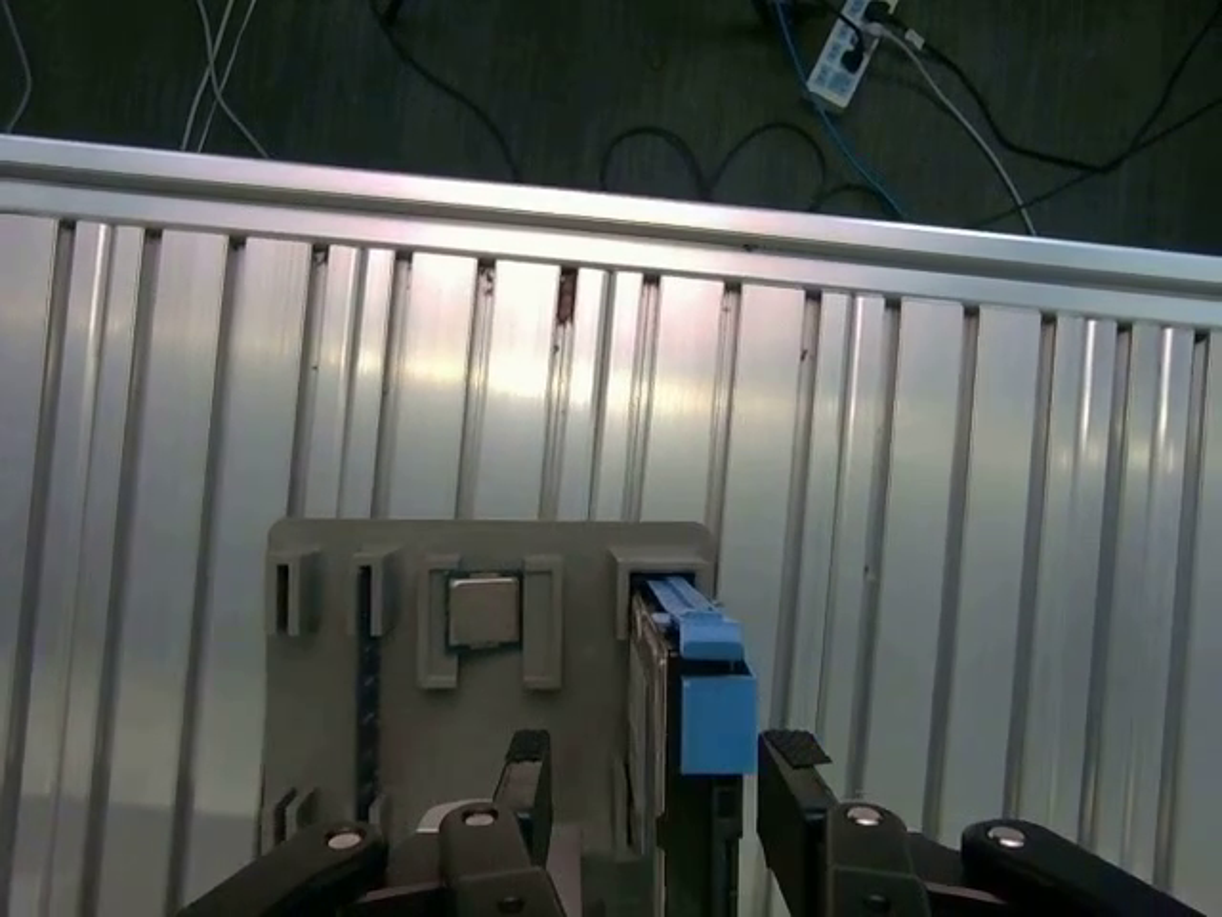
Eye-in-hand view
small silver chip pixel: <482, 610>
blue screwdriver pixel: No blue screwdriver visible.
